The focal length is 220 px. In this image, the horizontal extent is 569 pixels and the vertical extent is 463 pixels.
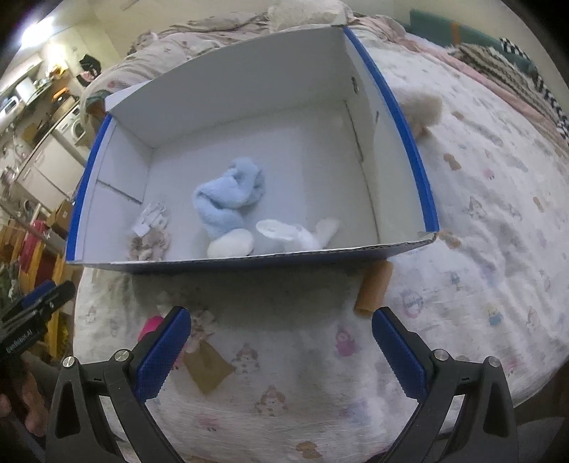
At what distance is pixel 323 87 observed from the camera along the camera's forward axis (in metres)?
0.224

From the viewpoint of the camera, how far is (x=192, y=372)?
183mm

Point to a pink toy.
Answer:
(150, 327)

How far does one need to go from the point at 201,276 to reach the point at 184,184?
137 mm

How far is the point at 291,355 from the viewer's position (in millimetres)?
179

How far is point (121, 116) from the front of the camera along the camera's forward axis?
215 mm

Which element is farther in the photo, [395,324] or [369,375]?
[369,375]

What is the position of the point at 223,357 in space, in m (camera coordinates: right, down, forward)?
(-0.058, 0.107, 0.189)

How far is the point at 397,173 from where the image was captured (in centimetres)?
12.9

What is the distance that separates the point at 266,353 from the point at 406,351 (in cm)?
14.4

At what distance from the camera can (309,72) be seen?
0.201m

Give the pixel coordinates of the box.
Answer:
[249, 262]

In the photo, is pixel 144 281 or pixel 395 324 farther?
pixel 144 281

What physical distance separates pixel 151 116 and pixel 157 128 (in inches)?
1.10

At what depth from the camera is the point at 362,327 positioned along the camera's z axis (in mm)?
176

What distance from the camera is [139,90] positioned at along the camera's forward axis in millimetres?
185

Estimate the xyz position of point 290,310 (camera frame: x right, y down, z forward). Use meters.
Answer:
(0.007, 0.060, 0.199)

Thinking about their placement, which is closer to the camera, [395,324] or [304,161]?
[395,324]

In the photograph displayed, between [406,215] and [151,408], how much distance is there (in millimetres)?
316
